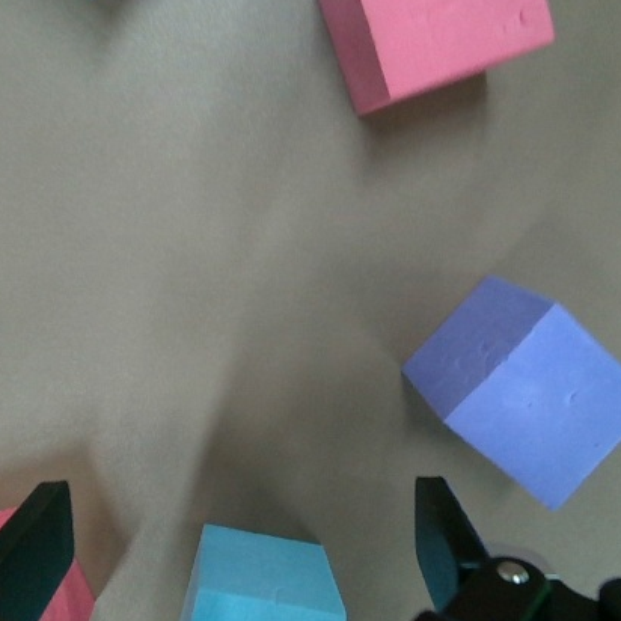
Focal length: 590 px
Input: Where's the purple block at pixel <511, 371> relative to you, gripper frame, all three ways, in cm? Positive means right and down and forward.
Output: (+9.5, -1.9, +5.1)
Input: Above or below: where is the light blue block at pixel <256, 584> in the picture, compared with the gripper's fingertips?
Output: Below
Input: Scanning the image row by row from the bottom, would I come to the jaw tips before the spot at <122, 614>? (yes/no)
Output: No
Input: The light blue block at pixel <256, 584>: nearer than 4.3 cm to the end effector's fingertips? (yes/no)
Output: No
